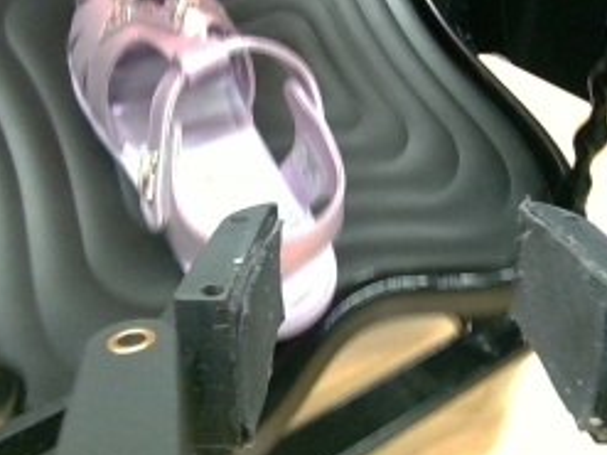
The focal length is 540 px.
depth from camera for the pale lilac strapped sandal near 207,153 21.8 cm.
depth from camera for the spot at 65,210 23.4 cm.
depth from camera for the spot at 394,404 29.1 cm.
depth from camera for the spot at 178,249 21.3 cm.
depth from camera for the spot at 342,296 21.6 cm.
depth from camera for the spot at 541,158 26.9 cm.
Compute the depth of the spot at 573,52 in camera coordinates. 118.9 cm.
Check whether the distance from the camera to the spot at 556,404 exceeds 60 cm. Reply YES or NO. NO.
